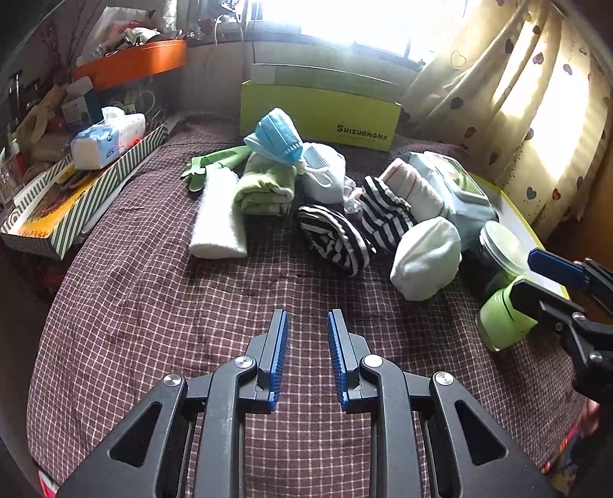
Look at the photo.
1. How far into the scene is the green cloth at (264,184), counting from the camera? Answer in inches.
Approx. 7.7 inches.
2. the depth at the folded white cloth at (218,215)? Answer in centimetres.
Approx. 19.1 centimetres.
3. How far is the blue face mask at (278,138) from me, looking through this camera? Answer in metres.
Approx. 0.211 metres.
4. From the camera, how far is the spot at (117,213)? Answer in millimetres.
Approx. 199 millimetres.
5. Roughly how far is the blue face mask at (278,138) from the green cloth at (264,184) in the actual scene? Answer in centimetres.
Approx. 5.7 centimetres.
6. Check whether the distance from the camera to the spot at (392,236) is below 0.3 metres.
Yes.
